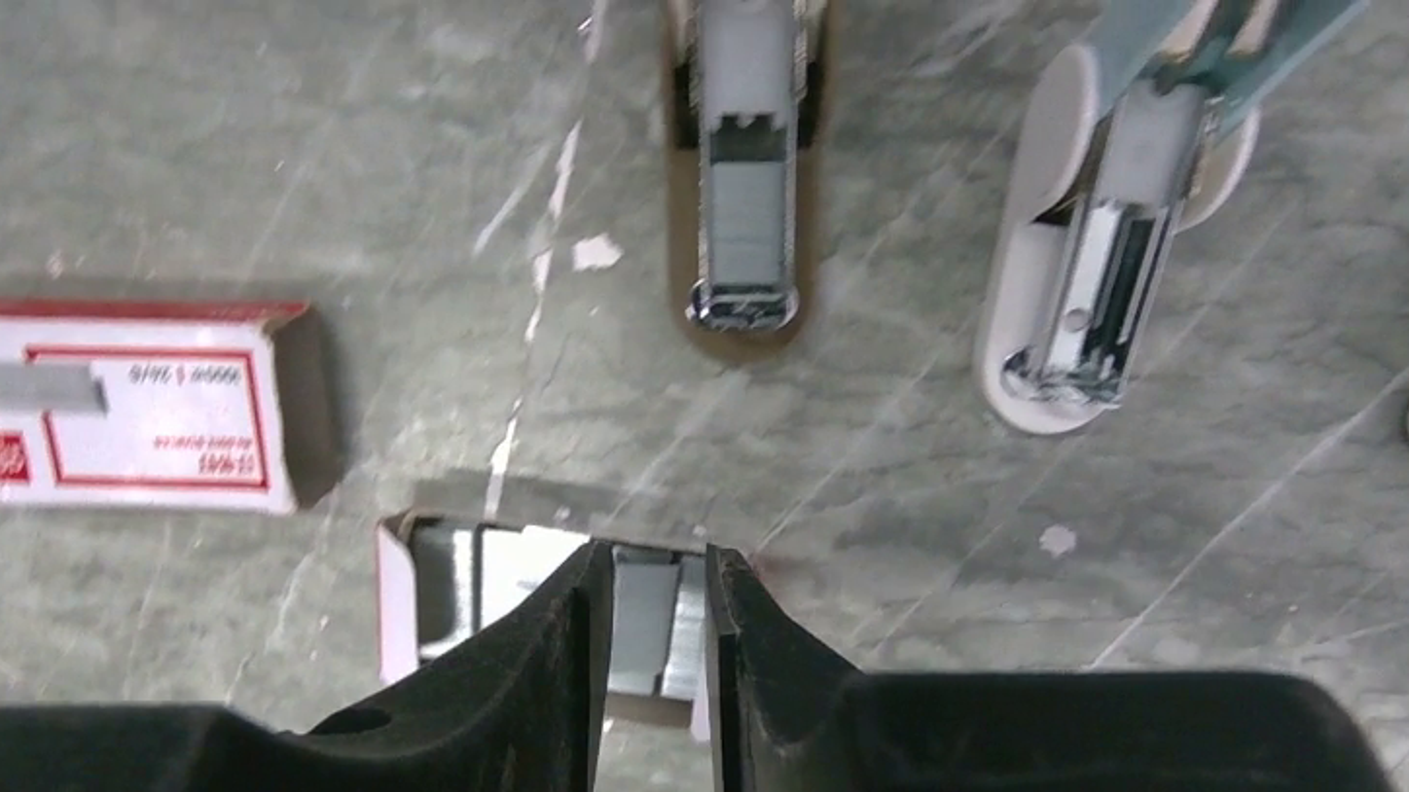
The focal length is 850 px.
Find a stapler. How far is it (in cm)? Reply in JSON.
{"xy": [1141, 115], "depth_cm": 13.1}
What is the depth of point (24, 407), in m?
0.16
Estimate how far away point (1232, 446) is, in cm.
17.1
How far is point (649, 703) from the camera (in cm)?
18.4
